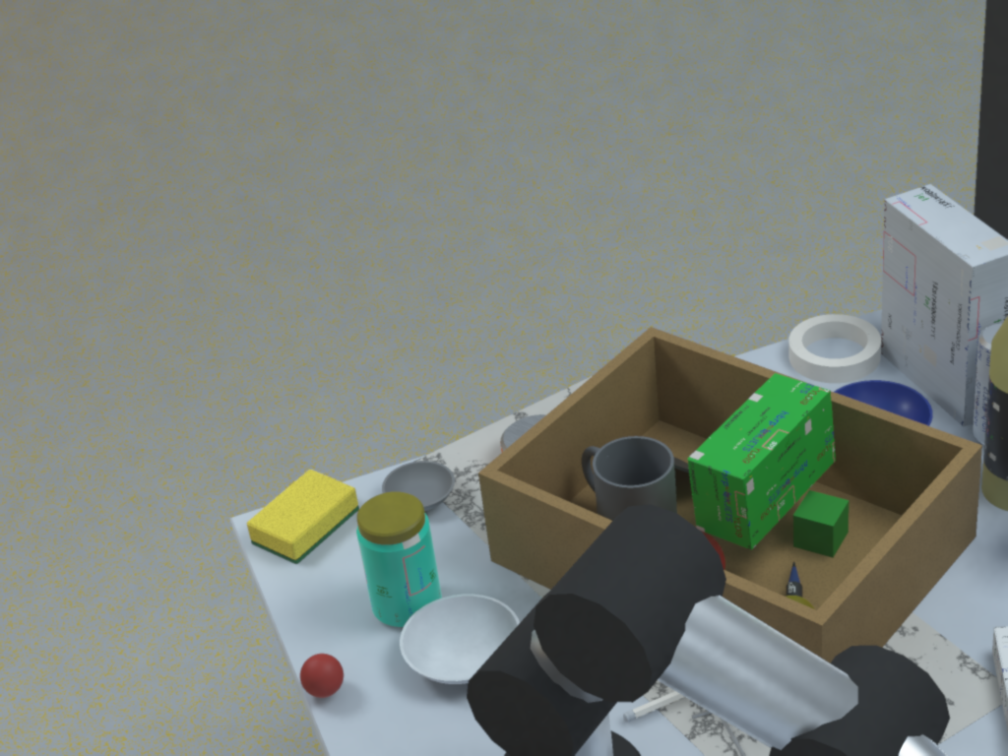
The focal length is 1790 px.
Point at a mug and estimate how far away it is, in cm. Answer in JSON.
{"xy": [630, 470], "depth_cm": 188.8}
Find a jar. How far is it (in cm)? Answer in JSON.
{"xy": [397, 556], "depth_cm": 174.6}
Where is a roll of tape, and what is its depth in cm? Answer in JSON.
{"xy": [835, 366], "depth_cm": 204.7}
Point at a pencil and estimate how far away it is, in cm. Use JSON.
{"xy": [652, 706], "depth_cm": 167.5}
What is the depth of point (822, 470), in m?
1.826
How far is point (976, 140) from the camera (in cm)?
372.3
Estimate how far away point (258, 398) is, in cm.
324.8
